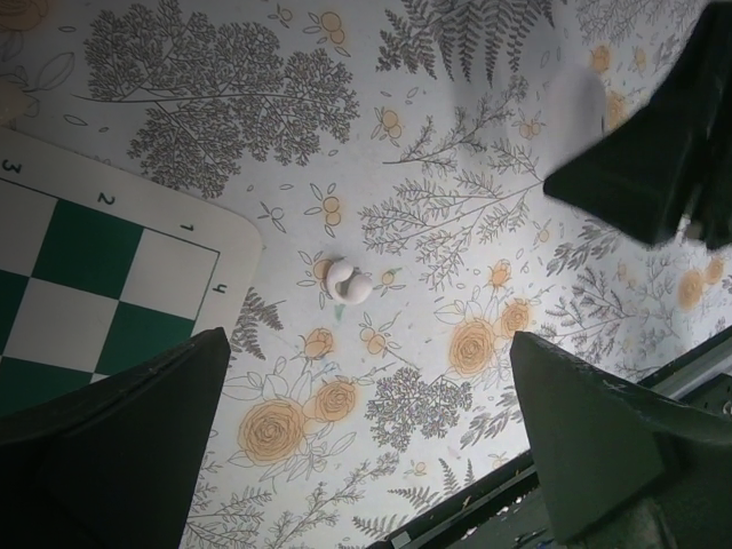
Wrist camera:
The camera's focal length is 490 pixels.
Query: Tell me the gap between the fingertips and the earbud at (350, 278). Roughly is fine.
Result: About 14 centimetres.
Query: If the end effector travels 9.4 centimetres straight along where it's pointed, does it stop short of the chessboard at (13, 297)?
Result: No.
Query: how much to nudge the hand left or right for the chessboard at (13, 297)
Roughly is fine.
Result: 16 centimetres left.
